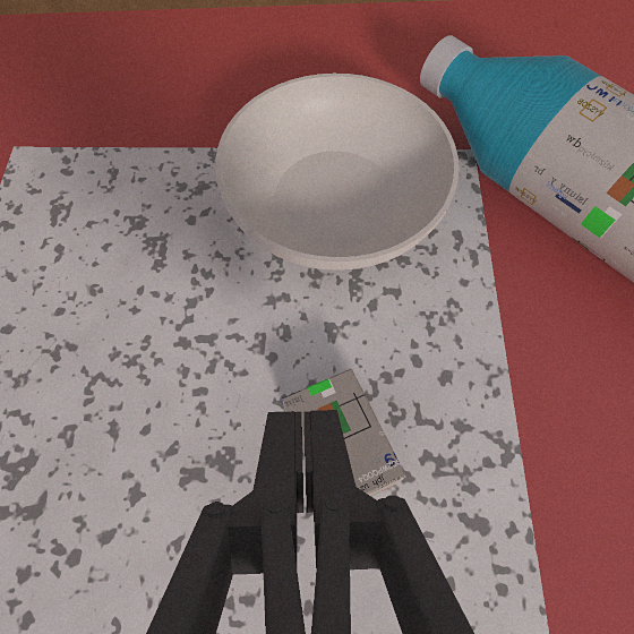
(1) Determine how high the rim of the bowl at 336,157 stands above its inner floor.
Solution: Around 3.1 cm
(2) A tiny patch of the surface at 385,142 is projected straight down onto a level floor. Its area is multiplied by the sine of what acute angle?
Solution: Around 54 degrees
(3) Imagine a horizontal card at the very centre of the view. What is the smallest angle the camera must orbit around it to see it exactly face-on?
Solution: Around 25 degrees
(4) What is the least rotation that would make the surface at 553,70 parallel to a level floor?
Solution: Around 4 degrees
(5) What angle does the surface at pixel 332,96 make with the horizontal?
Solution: Around 63 degrees
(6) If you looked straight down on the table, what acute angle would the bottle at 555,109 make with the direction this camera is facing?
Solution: Around 42 degrees
